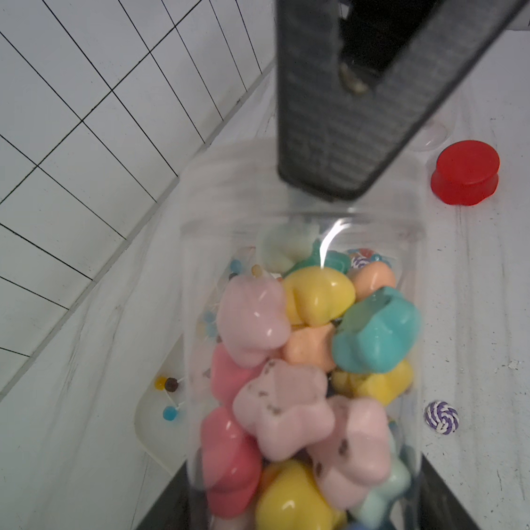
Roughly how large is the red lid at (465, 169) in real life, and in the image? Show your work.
True size: about 7.0 cm
Opposite edges: (463, 204), (467, 140)
Apparent size = sqrt((467 - 463)^2 + (204 - 140)^2) = 64 px
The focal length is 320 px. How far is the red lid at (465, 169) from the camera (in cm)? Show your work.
Distance from the camera = focal length * true size / apparent size = 320 * 7.0 / 64 = 35.0 cm
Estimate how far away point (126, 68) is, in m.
0.433
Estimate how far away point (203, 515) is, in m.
0.070
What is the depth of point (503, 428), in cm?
26.4
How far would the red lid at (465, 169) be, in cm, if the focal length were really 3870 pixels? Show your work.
Distance from the camera = focal length * true size / apparent size = 3870 * 7.0 / 64 = 423.3 cm
